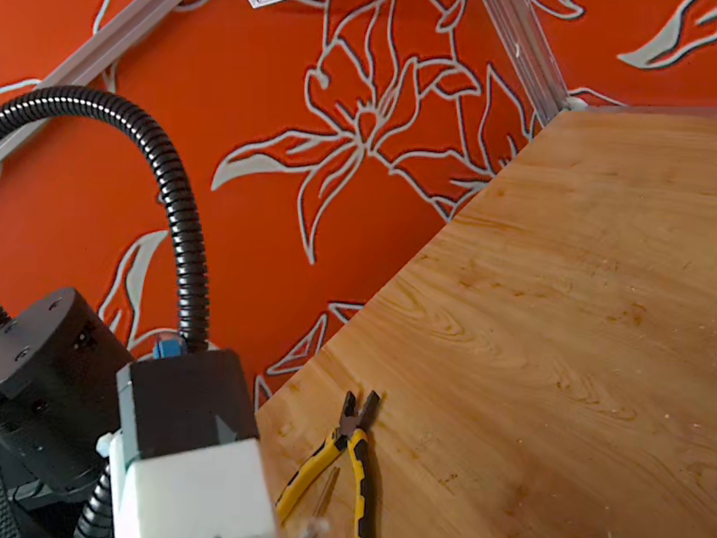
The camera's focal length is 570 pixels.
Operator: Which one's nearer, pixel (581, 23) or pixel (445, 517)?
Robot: pixel (445, 517)
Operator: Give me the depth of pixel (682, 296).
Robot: about 52.7 centimetres
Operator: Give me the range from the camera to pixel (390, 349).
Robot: about 67.0 centimetres
